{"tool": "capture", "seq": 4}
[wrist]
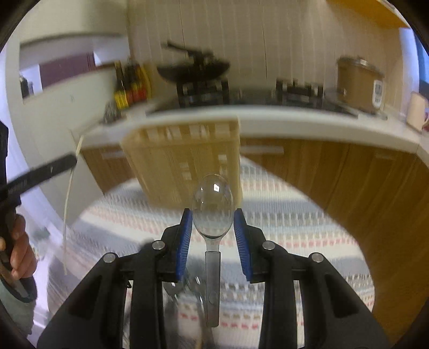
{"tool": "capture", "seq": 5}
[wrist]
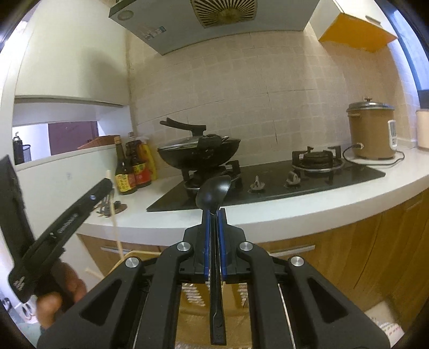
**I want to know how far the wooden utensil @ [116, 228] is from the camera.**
Approx. 14.6 inches.

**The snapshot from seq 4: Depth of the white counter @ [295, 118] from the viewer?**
Approx. 13.9 inches.

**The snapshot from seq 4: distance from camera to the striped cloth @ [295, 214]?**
Approx. 10.3 inches.

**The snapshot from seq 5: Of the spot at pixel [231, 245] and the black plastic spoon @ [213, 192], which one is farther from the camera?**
The black plastic spoon @ [213, 192].

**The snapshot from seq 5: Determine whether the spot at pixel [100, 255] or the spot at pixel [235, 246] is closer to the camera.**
The spot at pixel [235, 246].

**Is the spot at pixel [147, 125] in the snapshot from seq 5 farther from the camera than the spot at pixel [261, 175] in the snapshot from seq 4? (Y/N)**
Y.

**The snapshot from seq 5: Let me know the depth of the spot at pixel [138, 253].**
Approx. 7.5 inches.

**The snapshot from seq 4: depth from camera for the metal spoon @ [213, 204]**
Approx. 4.9 inches.

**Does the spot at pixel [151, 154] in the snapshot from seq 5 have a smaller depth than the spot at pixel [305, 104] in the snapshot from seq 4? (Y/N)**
N.

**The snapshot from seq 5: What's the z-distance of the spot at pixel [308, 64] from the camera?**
Approx. 25.9 inches.

